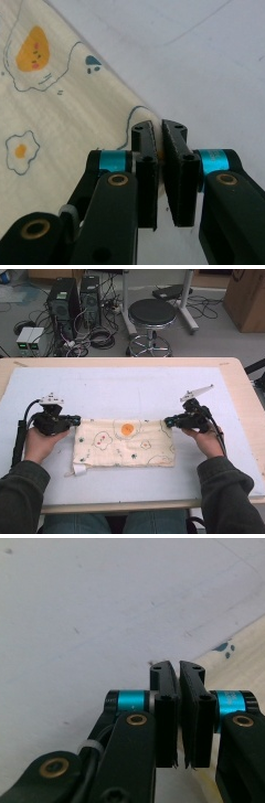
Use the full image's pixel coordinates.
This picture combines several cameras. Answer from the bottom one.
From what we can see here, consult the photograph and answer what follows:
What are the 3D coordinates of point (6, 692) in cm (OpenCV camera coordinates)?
(-7.1, 1.2, 14.1)

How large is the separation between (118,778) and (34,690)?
0.107 metres

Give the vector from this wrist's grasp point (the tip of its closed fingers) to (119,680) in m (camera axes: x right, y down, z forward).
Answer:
(-0.026, -0.001, 0.040)

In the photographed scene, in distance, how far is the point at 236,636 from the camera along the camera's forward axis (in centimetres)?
16.5

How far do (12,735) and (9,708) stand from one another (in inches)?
0.61

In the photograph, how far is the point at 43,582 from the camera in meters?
0.191

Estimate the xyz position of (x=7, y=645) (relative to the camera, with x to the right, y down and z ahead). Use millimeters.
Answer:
(-79, -16, 157)

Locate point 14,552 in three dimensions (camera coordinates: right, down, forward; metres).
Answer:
(-0.097, -0.098, 0.206)

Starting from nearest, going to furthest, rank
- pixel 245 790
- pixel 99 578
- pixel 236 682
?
pixel 245 790, pixel 236 682, pixel 99 578

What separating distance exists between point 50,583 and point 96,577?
3.7cm

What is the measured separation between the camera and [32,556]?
0.679 feet

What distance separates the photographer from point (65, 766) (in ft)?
0.189

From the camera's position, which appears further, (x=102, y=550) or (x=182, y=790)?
(x=102, y=550)

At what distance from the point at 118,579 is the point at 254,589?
5.11 inches

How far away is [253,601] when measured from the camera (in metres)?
0.211

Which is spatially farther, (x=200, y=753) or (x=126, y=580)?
(x=126, y=580)

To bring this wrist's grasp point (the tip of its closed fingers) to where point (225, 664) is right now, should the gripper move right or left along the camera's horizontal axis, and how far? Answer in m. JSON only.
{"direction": "right", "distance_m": 0.044}

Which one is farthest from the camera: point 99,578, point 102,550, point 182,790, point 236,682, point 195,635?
point 102,550

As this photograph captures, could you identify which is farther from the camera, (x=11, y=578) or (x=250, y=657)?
(x=11, y=578)

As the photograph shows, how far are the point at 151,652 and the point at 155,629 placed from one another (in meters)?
0.022

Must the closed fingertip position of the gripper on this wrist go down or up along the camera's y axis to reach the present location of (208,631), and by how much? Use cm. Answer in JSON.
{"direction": "up", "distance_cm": 3.8}

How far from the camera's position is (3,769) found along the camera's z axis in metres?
0.120

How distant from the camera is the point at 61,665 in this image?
15.4 cm

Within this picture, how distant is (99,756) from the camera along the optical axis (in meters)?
0.067

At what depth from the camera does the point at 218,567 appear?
23.2 cm

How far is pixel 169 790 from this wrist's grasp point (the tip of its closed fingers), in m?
0.055

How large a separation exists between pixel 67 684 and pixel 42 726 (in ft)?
0.092
